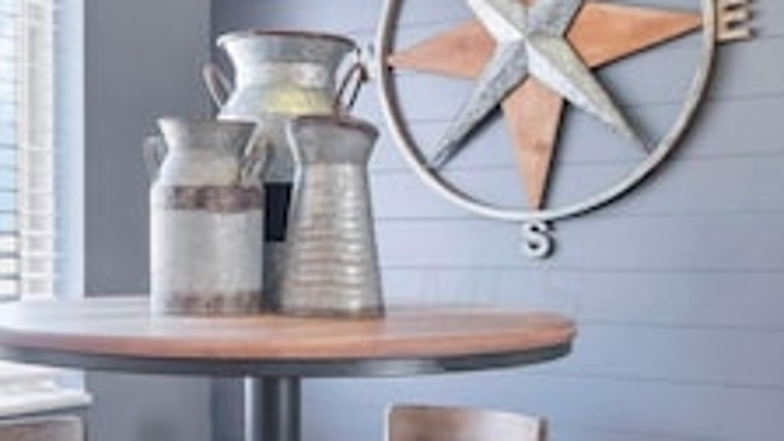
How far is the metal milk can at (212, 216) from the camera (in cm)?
142.1
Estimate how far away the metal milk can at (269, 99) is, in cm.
152.5
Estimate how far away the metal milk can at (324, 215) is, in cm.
144.2
